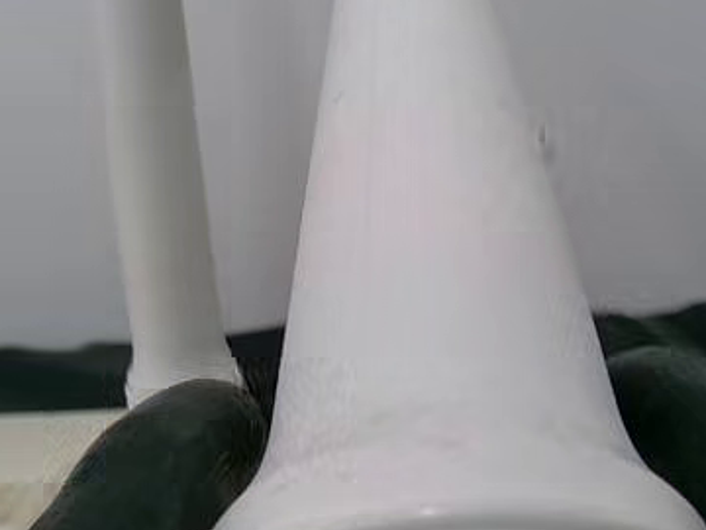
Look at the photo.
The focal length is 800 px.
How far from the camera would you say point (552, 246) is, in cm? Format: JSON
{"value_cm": 8.0}
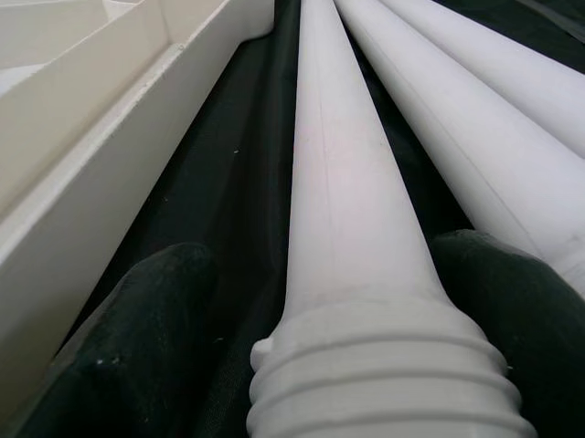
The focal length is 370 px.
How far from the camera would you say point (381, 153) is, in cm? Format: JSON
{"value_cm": 11.6}
